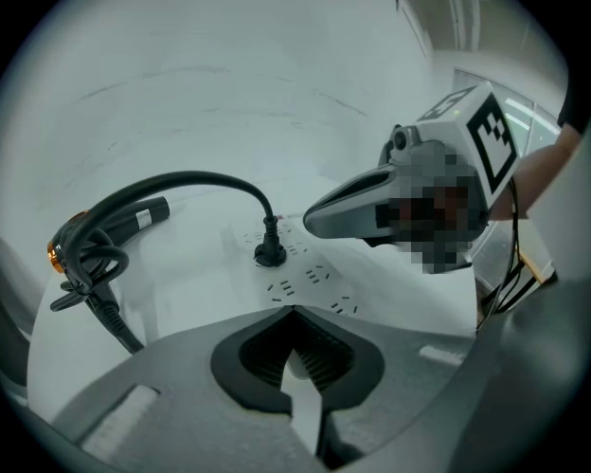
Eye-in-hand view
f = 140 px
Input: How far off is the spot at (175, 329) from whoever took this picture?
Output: It's about 10.3 cm away.
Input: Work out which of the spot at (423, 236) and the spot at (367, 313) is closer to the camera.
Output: The nearer one is the spot at (423, 236).
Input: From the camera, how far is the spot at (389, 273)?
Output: I'd estimate 19.2 cm.
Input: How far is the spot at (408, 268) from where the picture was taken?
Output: That's 20.2 cm.
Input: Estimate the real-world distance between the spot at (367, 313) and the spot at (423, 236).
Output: Close to 8.3 cm.
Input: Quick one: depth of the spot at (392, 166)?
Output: About 11.3 cm.
